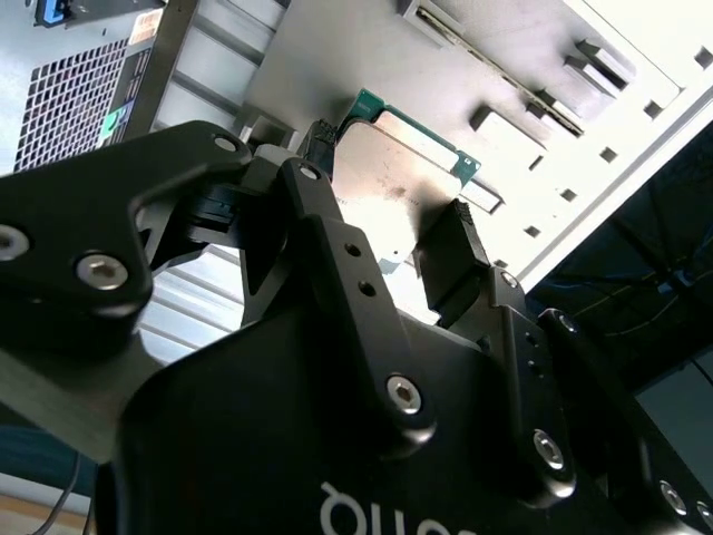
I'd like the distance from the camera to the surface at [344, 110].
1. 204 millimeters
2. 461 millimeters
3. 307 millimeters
3
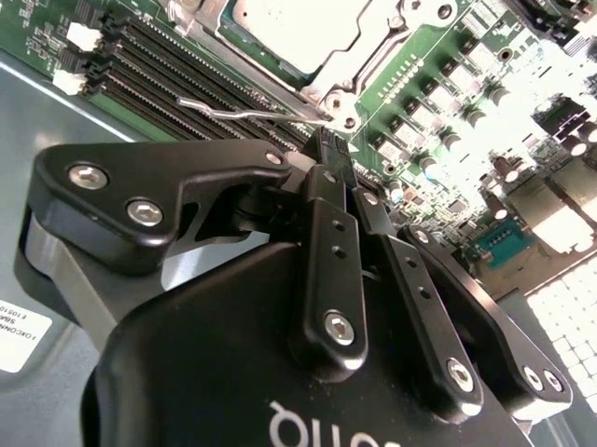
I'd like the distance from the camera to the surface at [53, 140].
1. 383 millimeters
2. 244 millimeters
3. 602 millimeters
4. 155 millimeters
4
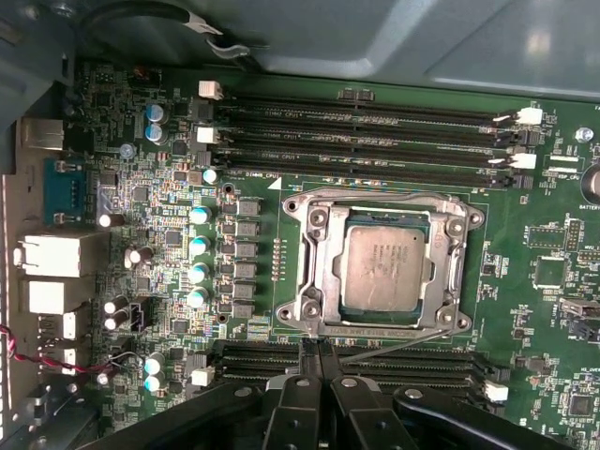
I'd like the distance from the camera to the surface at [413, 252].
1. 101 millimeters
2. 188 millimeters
2
